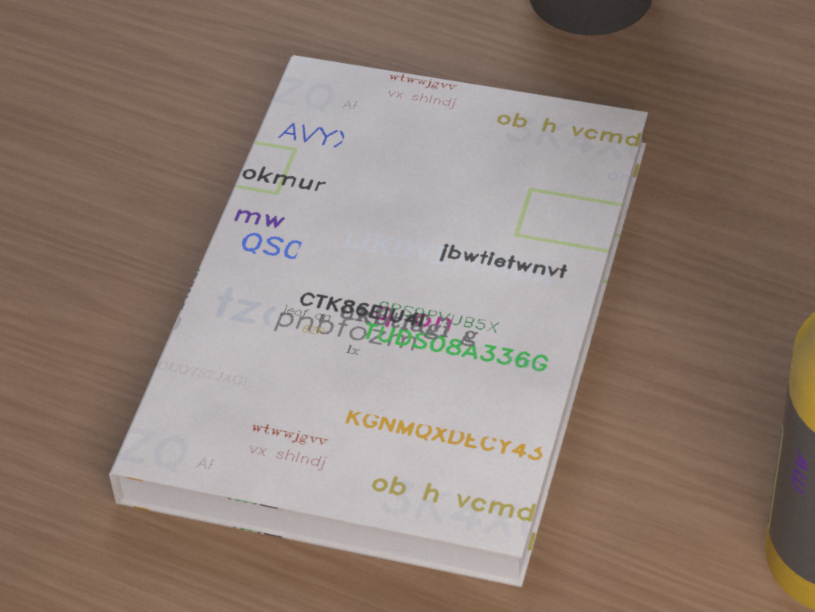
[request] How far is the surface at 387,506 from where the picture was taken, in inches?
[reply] 30.7 in from the camera.
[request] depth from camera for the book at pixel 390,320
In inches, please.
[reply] I'd say 32.8 in.
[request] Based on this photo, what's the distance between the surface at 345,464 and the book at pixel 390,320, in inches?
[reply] Somewhere around 2.7 in.
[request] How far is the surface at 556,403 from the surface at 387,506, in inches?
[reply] Estimated: 2.9 in.
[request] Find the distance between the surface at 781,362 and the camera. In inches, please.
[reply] Roughly 33.0 in.
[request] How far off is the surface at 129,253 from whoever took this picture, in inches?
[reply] It's about 34.9 in away.
